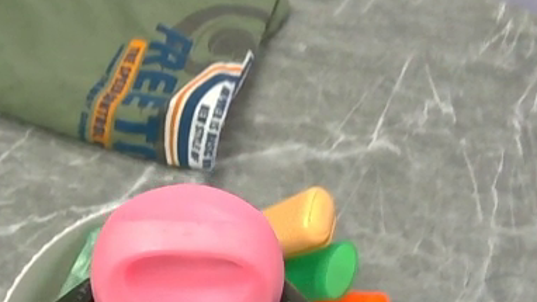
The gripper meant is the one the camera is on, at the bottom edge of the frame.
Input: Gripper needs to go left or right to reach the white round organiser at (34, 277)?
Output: With respect to the fingers, the white round organiser at (34, 277) is located on the left.
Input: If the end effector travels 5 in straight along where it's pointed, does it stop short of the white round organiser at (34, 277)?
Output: no
